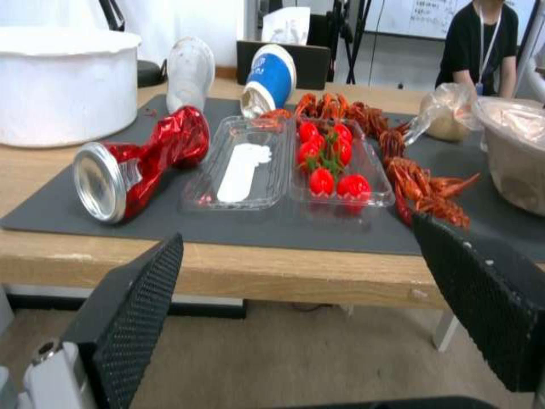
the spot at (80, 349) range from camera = 2.7 inches
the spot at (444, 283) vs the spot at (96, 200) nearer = the spot at (444, 283)
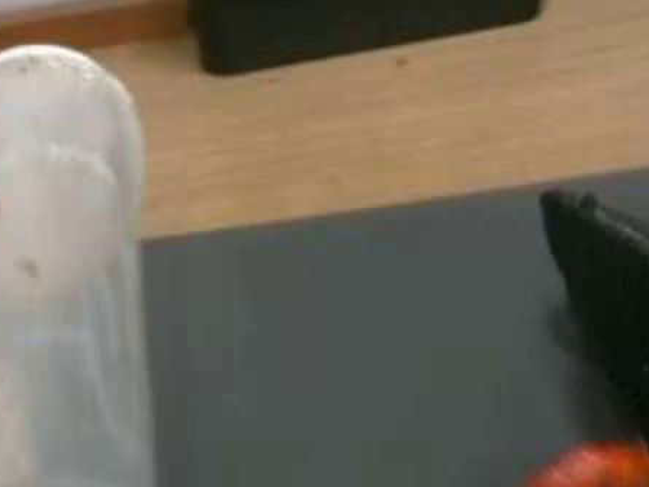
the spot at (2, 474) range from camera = 7.4 inches
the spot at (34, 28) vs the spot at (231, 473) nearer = the spot at (231, 473)
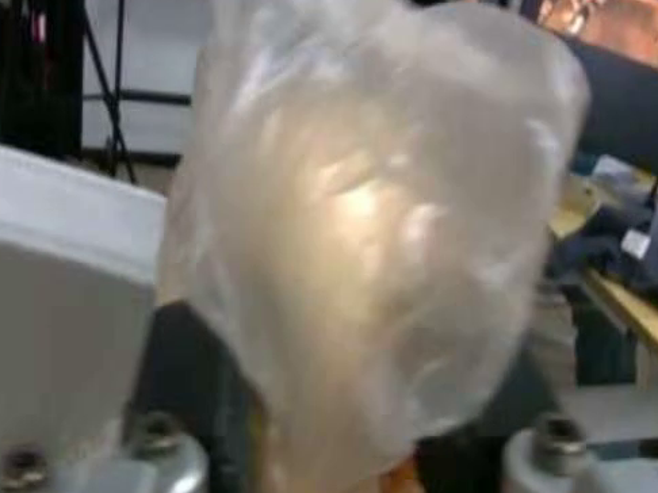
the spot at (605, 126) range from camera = 44.9 inches
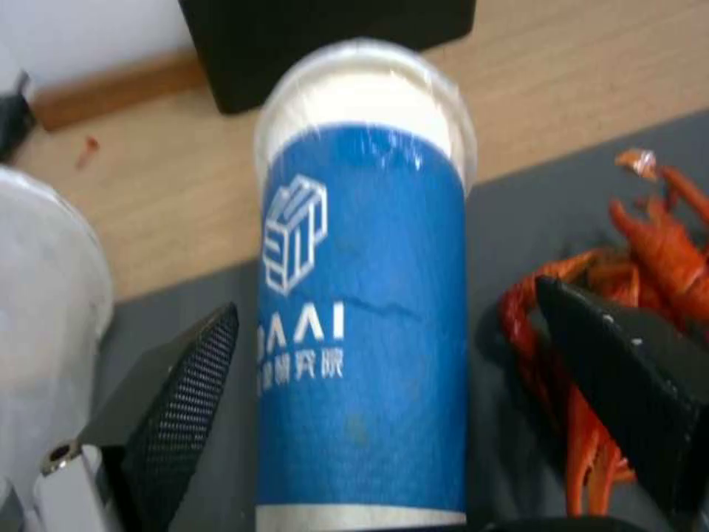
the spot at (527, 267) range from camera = 7.5 inches
